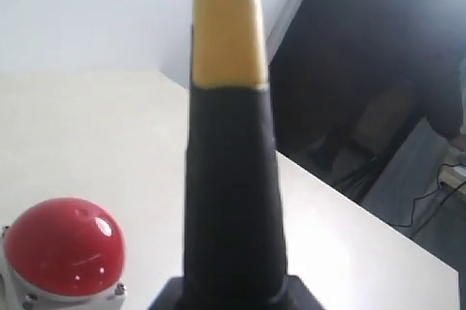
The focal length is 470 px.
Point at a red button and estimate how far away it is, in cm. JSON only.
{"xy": [63, 246], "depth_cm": 34.3}
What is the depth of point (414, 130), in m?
2.21
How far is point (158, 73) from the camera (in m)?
1.03
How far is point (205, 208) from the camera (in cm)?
8.1
